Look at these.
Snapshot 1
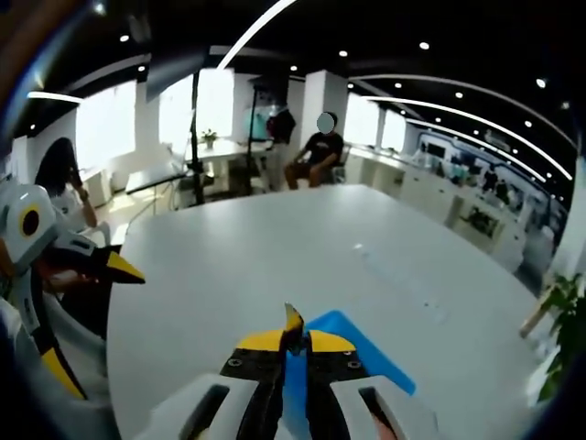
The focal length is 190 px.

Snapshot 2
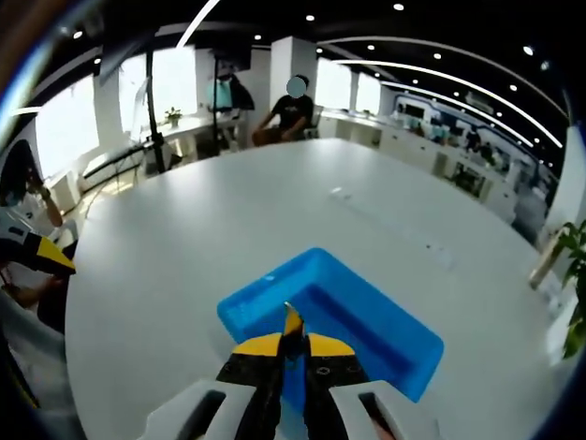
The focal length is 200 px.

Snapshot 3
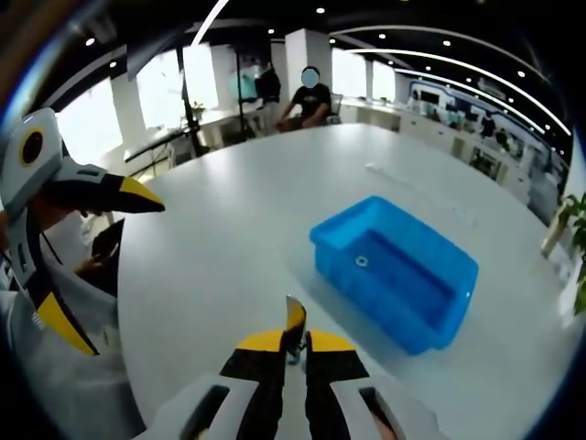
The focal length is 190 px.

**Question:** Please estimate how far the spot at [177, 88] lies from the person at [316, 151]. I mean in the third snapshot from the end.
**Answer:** ~308cm

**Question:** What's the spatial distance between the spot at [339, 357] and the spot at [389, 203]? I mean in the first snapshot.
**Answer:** ~92cm

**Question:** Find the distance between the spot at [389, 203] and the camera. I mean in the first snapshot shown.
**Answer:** ~85cm

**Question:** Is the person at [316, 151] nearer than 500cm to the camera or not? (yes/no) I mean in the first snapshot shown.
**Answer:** yes

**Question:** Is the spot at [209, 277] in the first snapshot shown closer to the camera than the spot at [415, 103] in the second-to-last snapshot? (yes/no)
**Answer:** yes

